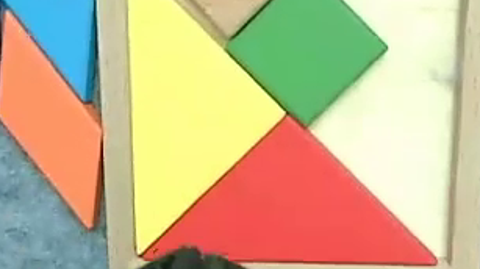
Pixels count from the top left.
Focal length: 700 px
Getting the green square to the yellow triangle at 202,113 means moving it which way on screen, right or left? left
Would a finger opening of 6 cm be too small for the green square? Return a boolean. false
Within the camera frame, is the yellow triangle at 202,113 situated up or down from the green square? down
Answer up or down. In the frame, which way is the green square from the red triangle at 288,202? up
